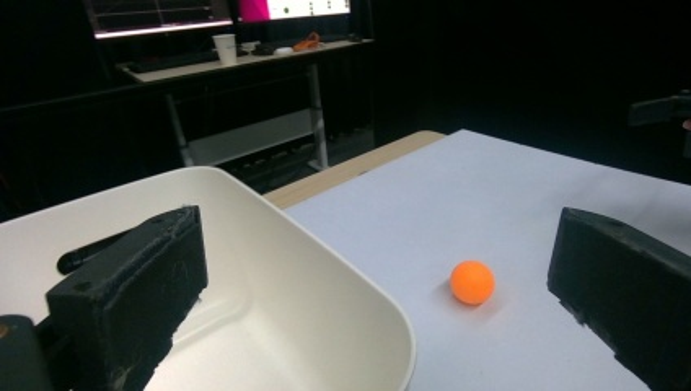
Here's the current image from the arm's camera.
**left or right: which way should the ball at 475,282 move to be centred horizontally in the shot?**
Left

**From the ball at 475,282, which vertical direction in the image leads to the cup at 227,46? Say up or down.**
Up

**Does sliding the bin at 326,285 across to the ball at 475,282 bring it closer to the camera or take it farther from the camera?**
Farther

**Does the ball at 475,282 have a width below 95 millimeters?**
Yes

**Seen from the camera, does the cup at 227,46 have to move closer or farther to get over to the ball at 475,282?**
Closer

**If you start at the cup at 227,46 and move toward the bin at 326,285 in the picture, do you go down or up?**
Down

